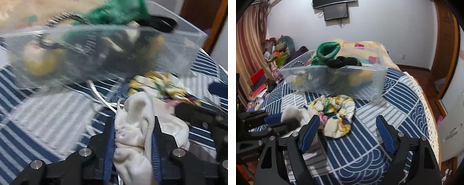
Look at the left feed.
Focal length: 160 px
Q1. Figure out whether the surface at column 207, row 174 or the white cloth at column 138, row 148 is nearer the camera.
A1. surface at column 207, row 174

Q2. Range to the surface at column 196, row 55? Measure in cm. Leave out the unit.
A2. 22.5

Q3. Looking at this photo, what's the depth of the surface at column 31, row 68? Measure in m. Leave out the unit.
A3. 0.157

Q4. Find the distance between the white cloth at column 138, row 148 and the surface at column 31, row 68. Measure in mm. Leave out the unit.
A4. 132

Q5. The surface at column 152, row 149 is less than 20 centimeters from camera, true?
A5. Yes.

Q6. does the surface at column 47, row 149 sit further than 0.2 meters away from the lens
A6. No.

